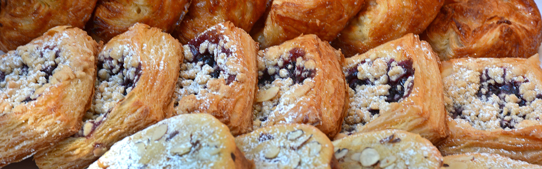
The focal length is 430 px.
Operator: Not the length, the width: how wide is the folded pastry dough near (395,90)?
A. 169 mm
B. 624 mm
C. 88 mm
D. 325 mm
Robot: C
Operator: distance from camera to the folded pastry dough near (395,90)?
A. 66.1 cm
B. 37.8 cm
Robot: B
